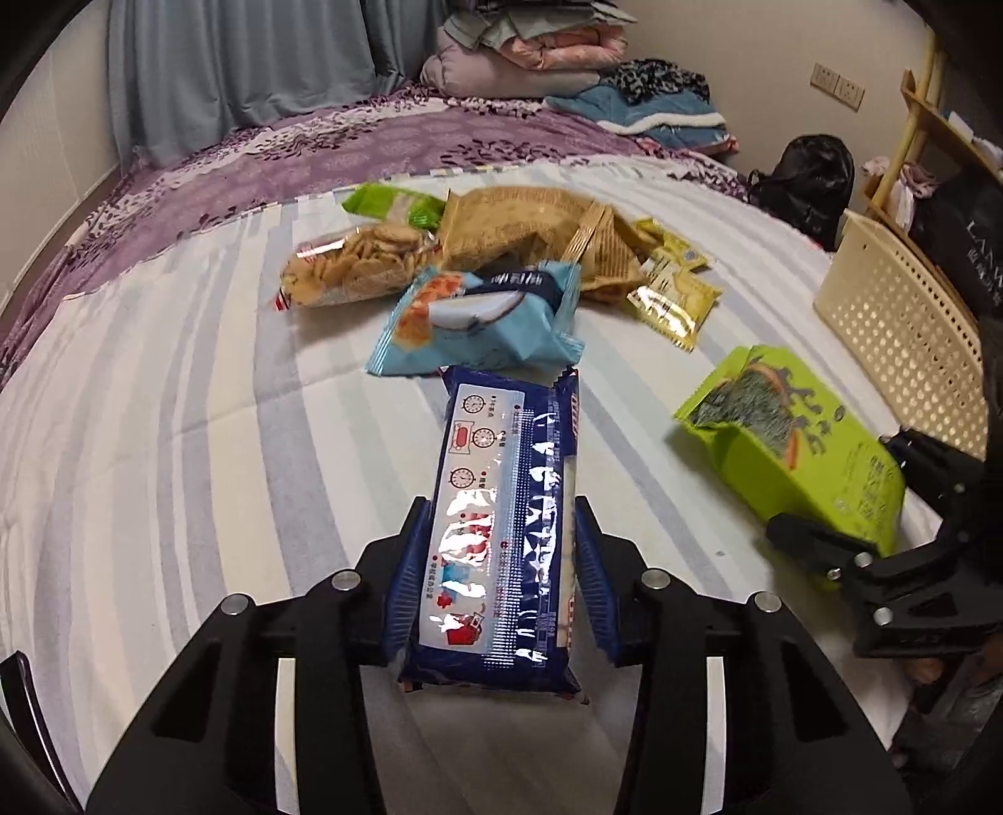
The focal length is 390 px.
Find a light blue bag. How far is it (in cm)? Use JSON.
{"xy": [483, 320], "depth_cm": 16.0}
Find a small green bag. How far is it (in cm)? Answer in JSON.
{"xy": [389, 204], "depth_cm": 22.6}
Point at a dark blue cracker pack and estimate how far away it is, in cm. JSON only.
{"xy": [501, 513], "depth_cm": 11.2}
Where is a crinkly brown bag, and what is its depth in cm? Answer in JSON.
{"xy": [526, 226], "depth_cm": 19.7}
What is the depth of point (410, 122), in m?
0.759
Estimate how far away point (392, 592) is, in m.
0.075
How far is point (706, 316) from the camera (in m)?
0.233
